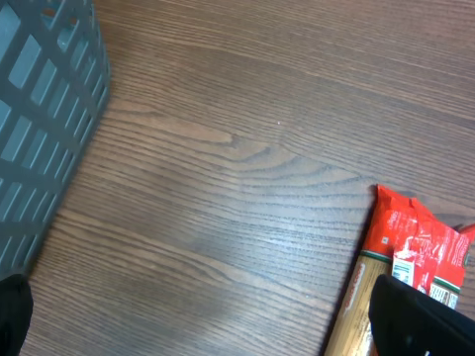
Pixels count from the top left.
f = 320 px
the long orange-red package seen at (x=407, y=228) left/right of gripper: Right.
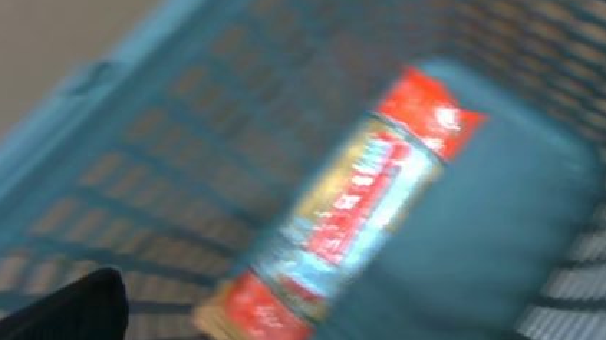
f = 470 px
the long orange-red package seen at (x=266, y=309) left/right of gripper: Left.
